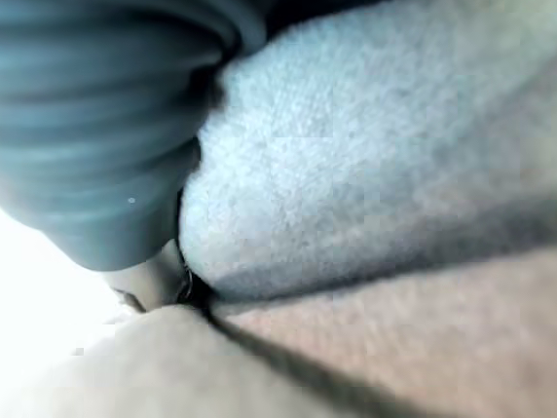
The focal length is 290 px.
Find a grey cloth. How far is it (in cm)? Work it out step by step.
Pixel: (401, 134)
Opposite edges: (364, 9), (414, 267)
Size in the image = sqrt((414 - 364)^2 + (267 - 9)^2) = 263 px
Actual size ≈ 4.0 cm
Depth = focal length * actual size / size in the image = 290 * 4.0 / 263 = 4.4 cm
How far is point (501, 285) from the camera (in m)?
0.04
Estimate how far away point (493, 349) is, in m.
0.03
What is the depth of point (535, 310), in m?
0.03
